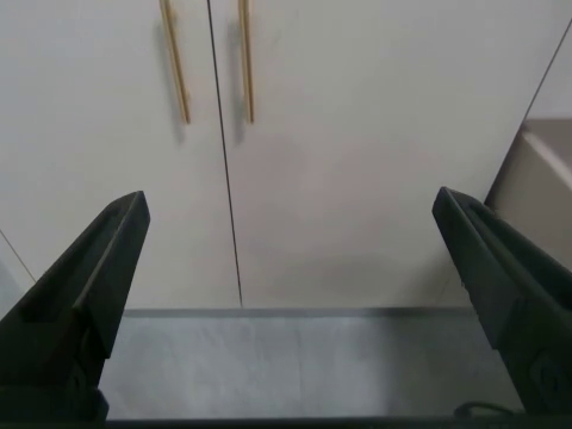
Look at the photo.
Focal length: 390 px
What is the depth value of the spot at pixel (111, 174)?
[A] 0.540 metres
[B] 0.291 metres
[A]
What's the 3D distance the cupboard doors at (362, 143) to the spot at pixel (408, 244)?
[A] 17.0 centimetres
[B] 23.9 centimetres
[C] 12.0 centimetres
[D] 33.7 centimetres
[B]
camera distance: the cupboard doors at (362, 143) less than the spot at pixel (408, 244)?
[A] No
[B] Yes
[B]
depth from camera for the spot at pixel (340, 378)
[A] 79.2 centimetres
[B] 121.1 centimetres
[A]
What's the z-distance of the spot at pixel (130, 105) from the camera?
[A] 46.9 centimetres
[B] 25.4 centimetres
[A]
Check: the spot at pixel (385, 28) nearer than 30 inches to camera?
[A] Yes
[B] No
[A]
